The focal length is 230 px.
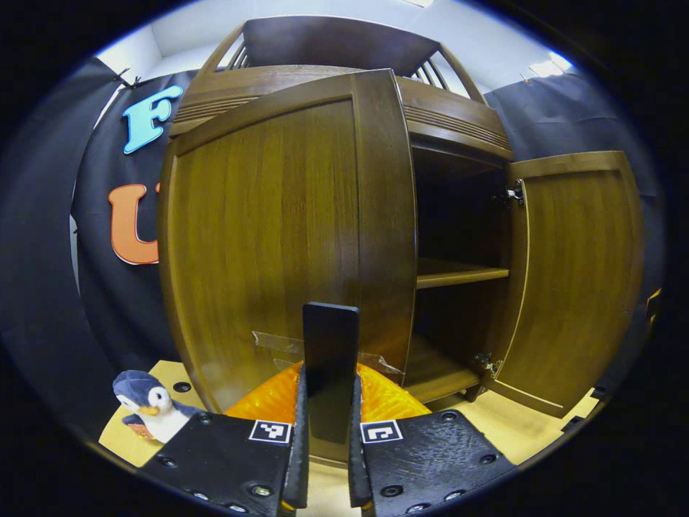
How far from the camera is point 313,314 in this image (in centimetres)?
10.8

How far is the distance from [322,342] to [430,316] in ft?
1.906

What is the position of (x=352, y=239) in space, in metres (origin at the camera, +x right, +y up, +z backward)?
(0.005, 0.014, -0.153)

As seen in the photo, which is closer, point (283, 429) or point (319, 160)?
point (283, 429)

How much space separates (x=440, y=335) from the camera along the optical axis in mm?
558

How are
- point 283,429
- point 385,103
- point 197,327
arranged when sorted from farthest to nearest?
point 197,327
point 385,103
point 283,429

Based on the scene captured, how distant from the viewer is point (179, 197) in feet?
0.635

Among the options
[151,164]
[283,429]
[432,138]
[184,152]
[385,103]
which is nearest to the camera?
[283,429]

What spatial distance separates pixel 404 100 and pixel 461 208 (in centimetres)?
29.0

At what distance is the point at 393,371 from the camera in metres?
0.152

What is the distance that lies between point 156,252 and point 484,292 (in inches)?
33.25

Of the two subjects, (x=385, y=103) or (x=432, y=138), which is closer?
(x=385, y=103)

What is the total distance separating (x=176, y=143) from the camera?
183 mm

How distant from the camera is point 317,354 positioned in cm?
10.9

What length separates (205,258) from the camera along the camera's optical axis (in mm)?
195

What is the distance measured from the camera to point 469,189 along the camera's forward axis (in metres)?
0.411

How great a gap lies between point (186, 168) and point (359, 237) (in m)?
0.204

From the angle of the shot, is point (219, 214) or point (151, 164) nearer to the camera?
point (219, 214)

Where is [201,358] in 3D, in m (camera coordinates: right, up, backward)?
(-0.182, -0.146, -0.226)

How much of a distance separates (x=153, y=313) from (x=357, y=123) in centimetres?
76.7

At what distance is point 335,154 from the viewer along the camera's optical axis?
14.8 cm

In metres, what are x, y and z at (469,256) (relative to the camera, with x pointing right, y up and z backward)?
(0.263, 0.005, -0.435)

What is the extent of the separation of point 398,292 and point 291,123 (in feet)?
0.544
